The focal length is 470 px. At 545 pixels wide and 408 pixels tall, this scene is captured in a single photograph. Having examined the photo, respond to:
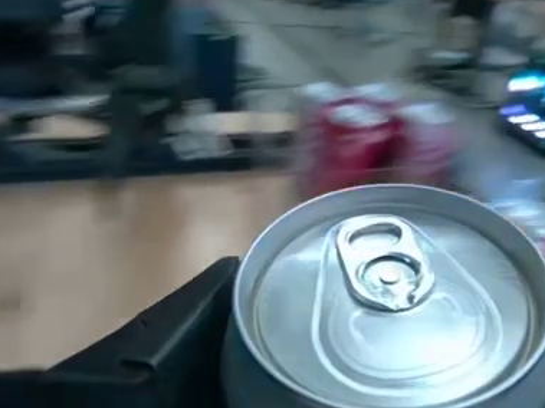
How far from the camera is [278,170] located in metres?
0.631

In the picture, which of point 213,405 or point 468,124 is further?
point 468,124

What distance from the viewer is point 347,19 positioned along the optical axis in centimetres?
483.8

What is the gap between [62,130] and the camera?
0.641 metres

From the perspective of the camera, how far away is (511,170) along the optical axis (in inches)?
105.08

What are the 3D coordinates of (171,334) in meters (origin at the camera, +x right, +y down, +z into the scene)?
(-0.015, 0.019, 0.073)

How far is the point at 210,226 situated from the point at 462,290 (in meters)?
0.453

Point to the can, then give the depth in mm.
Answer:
(394, 308), 79 mm

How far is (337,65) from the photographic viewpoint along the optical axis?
12.198ft

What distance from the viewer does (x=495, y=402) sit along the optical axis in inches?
2.61

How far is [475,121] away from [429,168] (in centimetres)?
319.0

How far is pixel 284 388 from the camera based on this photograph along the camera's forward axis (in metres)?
0.072

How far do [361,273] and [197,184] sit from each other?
0.523 metres

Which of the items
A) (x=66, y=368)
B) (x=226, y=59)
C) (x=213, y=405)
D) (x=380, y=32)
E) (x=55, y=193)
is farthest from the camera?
(x=380, y=32)

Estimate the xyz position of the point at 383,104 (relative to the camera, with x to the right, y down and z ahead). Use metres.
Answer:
(0.131, -0.118, 0.540)

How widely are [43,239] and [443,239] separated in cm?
46.8

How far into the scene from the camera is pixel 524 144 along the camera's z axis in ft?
9.951

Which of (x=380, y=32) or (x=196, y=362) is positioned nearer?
(x=196, y=362)
